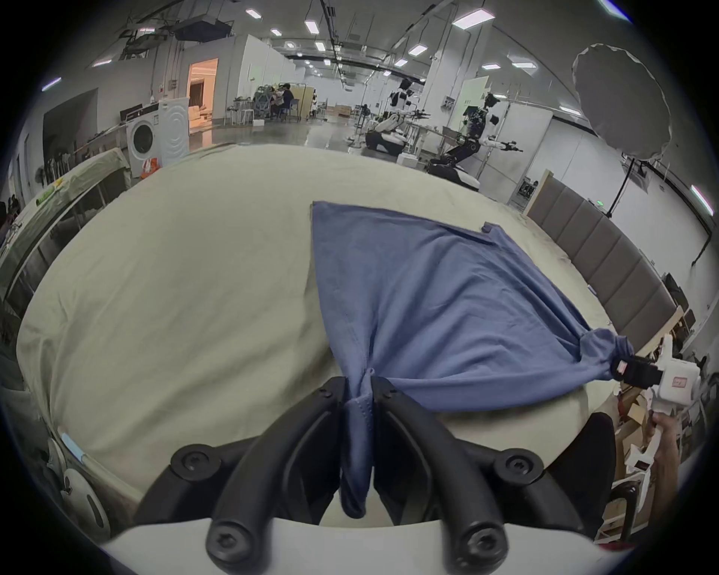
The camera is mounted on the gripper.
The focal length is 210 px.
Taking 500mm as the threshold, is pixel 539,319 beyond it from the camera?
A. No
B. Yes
A
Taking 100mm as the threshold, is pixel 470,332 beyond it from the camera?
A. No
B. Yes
B
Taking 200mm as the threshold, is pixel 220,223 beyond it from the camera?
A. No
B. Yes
B
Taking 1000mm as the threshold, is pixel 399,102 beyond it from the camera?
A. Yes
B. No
A
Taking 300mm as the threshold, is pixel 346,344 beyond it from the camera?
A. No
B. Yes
A
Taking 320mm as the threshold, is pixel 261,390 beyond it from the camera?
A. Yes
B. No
B
